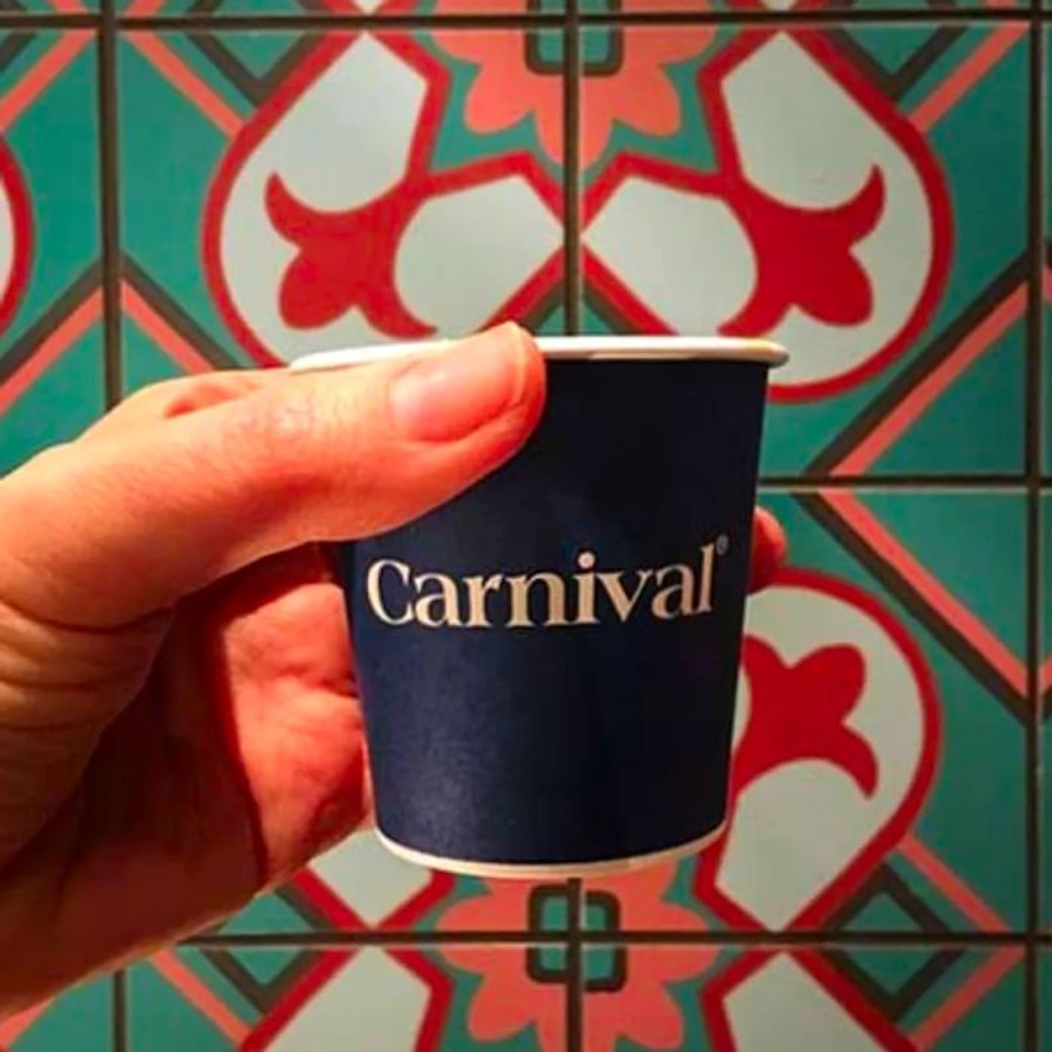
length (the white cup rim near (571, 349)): 60 mm.
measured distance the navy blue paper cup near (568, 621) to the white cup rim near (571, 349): 35 mm.
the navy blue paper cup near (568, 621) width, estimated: 53 mm.
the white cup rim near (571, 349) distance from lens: 331 mm.
